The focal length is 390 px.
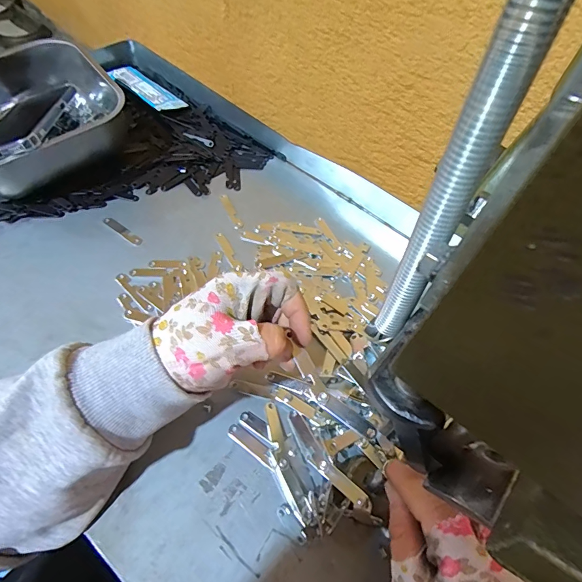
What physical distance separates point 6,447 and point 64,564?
269 mm

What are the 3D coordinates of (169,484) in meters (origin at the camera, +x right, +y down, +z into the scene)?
(-0.089, 0.141, 0.286)

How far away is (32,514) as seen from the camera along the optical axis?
230 mm

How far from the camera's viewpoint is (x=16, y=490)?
0.730ft

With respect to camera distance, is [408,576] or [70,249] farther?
[70,249]

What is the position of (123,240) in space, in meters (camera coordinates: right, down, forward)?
(-0.173, -0.052, 0.405)

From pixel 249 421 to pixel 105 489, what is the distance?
11.0 cm

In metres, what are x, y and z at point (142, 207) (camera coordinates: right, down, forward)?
(-0.166, -0.093, 0.437)

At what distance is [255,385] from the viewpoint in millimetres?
336

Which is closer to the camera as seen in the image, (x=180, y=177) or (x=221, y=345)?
(x=221, y=345)

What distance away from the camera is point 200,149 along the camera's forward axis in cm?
48.4

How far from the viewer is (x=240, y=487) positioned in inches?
11.43

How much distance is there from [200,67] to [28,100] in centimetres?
136.3

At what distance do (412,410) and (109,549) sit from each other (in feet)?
0.825

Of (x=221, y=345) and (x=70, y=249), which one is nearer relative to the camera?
(x=221, y=345)

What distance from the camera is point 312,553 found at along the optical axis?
0.271 m

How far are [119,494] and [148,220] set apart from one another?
266 mm

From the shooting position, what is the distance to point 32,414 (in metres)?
0.226

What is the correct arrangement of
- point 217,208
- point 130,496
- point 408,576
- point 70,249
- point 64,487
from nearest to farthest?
1. point 408,576
2. point 64,487
3. point 130,496
4. point 70,249
5. point 217,208

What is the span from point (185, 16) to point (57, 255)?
152.5 cm

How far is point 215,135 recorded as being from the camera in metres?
0.503

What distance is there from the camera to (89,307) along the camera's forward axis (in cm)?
36.1

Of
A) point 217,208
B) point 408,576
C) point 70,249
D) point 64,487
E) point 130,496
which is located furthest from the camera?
point 217,208
